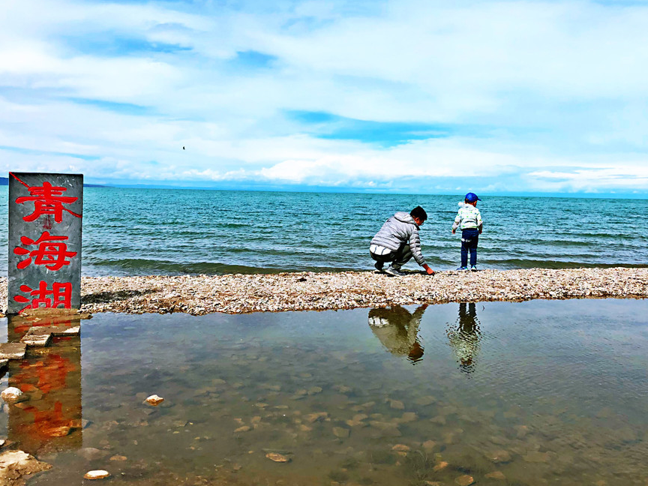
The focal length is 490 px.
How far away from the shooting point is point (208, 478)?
4586 millimetres

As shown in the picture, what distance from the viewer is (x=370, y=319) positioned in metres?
10.7

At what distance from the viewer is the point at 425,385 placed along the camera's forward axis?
6881mm

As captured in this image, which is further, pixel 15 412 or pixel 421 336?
pixel 421 336

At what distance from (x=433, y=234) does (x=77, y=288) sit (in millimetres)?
26453

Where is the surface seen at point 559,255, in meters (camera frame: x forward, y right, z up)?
(24.60, 11.55, -0.60)

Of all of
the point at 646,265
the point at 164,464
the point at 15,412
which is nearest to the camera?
the point at 164,464

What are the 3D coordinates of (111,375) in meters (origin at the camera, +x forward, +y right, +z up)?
(6.95, -3.02, -1.88)

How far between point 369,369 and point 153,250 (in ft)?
60.0

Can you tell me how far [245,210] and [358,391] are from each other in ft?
189

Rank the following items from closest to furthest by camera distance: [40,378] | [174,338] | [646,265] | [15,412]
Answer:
[15,412], [40,378], [174,338], [646,265]

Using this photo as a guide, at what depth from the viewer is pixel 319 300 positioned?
11.9 m

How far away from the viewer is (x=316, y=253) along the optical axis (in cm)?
2306

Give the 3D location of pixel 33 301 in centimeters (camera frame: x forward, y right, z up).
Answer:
(998, -599, -120)

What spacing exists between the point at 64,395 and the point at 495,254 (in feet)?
70.1

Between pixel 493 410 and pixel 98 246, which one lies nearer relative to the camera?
pixel 493 410

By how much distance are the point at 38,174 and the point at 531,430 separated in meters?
9.64

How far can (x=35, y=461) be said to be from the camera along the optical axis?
472cm

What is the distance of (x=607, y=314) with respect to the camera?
11466mm

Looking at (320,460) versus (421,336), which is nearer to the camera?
(320,460)

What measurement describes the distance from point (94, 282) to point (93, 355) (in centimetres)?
685

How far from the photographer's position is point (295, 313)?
1100 centimetres

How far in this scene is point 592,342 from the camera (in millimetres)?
9160
